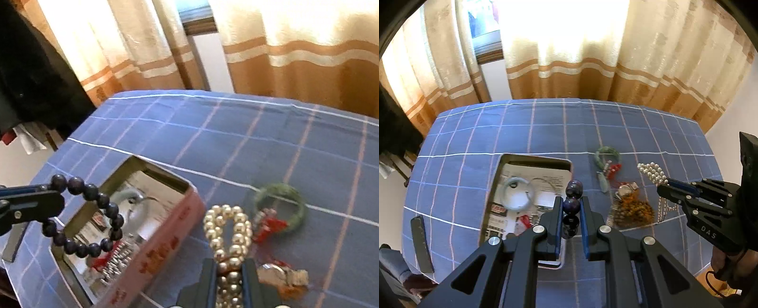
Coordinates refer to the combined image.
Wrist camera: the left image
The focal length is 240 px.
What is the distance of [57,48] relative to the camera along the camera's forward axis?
109.9 centimetres

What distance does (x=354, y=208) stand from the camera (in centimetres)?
22.9

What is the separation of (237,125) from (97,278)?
0.324 meters

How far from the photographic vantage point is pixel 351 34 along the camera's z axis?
523 millimetres

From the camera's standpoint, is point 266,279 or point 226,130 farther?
point 226,130

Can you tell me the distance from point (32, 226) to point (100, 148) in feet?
0.769

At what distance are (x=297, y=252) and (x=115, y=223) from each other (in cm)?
18.6

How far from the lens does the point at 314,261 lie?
20.6 cm

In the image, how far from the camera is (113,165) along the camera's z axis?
0.456 metres

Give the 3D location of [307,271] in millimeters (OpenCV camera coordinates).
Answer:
(119, 116, 202)

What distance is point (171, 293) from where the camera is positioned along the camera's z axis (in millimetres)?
238

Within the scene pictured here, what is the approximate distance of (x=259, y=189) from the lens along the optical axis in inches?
11.74

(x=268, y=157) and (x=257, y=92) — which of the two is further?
(x=257, y=92)

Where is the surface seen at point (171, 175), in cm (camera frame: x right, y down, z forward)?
(-2.4, 2.8, 32.1)

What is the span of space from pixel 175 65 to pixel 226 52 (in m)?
0.216

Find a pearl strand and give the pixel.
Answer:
[229,247]

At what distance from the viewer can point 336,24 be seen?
0.485 m
